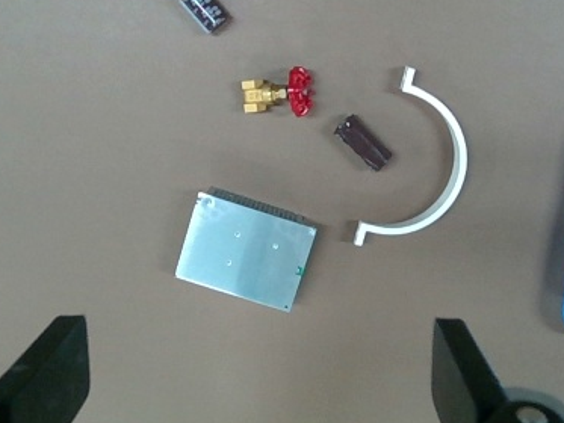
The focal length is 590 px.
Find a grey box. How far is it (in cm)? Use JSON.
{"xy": [247, 250], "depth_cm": 62.2}
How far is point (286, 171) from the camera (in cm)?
64.8
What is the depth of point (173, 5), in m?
0.629
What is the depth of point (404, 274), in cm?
65.9
